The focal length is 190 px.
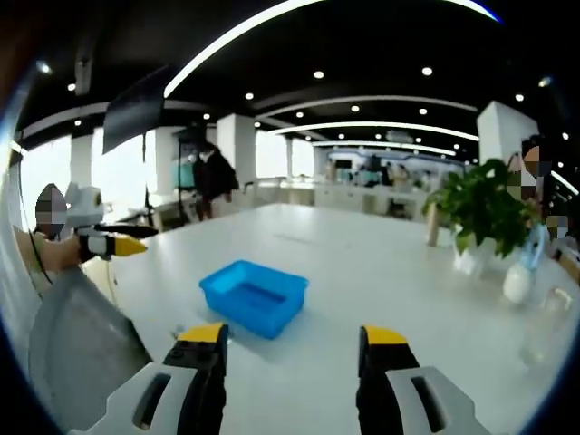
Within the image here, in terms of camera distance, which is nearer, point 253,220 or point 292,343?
point 292,343

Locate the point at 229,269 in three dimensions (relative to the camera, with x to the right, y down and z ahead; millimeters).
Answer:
(-129, 79, 378)

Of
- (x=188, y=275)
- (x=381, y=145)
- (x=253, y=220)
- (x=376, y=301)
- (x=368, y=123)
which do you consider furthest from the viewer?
(x=381, y=145)

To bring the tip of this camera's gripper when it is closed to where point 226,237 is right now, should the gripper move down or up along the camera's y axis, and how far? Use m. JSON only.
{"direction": "up", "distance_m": 0.036}

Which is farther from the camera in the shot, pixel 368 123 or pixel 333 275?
pixel 368 123

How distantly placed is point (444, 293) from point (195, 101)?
13.759ft

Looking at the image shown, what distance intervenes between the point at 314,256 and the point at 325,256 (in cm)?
3.3

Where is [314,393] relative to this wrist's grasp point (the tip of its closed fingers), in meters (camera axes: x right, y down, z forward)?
(0.023, 0.133, 0.043)

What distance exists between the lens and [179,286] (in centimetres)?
37.8

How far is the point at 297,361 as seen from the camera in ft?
0.726

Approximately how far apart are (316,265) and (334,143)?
5.389 m

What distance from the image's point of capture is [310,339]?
26.2 centimetres

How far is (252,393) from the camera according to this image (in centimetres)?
16.7

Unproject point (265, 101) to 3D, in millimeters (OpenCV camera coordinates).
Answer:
(-514, -2561, 3138)

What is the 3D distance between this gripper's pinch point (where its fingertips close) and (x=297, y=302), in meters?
0.188

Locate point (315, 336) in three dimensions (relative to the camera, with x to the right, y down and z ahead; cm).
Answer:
(3.7, 16.4, 26.7)

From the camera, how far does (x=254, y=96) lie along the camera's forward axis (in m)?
2.915

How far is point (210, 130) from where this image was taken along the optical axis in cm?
397.9

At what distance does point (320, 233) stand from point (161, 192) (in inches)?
162.69

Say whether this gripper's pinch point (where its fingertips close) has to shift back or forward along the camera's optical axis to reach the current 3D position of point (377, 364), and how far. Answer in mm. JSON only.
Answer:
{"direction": "back", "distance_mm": 65}

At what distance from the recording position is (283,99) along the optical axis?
3.077 m

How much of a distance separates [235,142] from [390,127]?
3.854 m

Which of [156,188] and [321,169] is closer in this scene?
[156,188]

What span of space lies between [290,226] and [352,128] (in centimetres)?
488.8

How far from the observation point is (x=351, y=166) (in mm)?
4692

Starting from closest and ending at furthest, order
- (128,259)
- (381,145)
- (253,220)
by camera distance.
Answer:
(128,259) < (253,220) < (381,145)

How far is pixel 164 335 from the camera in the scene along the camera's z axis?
0.764 ft
